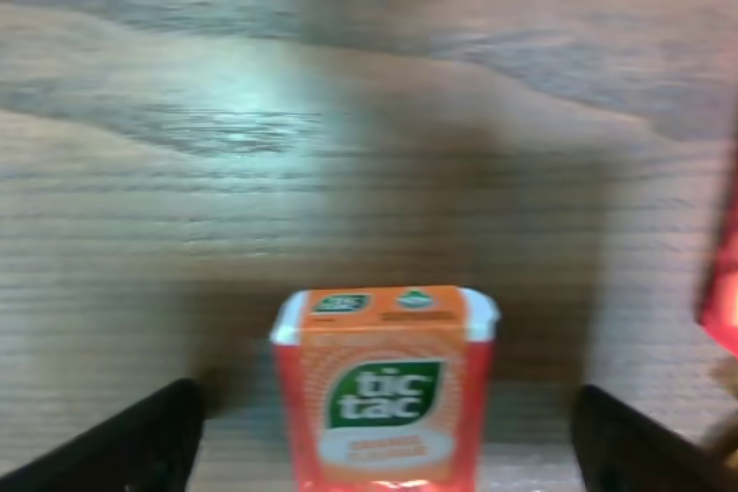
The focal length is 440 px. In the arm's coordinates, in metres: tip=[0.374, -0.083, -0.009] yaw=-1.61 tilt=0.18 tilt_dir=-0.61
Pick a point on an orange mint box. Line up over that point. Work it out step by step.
Orange mint box: at (386, 390)
Going straight down, the gripper lands at: (378, 411)
Offset right in the picture ≈ 0.000 m
Offset up in the picture ≈ 0.014 m
Picture right, in the arm's axes = (cos(yaw), sin(yaw)) = (cos(-1.61), sin(-1.61)) = (-0.039, -0.999)
Picture up, in the arm's axes = (-sin(yaw), cos(yaw)) = (0.999, -0.039)
Move = offset right · picture right + offset up · picture up = 0.000 · (-0.039, -0.999) + 0.014 · (0.999, -0.039) = (0.014, -0.001) m
New position = tip + move = (0.374, -0.083) + (0.014, -0.001) = (0.388, -0.084) m
Length of the move = √(0.014² + (-0.001)²) = 0.014 m
Already lined up (within 0.02 m)? 0.014 < 0.02, so yes
